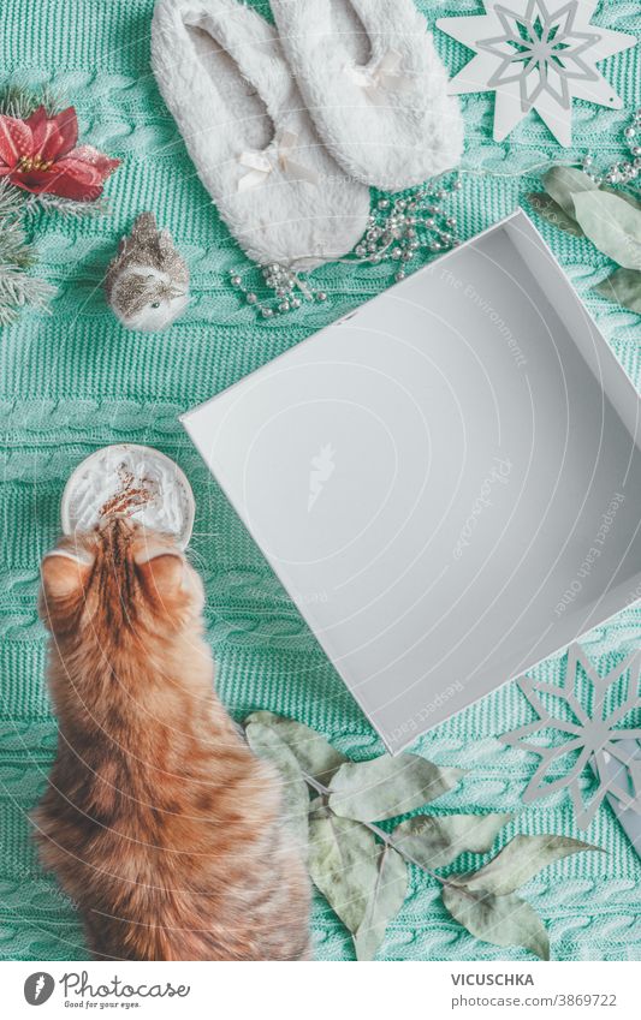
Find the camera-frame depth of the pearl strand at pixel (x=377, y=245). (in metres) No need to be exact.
0.89 metres
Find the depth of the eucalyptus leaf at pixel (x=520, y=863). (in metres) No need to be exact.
0.90 metres
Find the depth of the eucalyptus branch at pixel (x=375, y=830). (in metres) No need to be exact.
0.89 metres
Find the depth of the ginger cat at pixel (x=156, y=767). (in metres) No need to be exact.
0.81 metres
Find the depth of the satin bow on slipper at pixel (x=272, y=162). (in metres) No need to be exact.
0.88 metres
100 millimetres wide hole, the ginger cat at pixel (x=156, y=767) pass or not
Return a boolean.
False
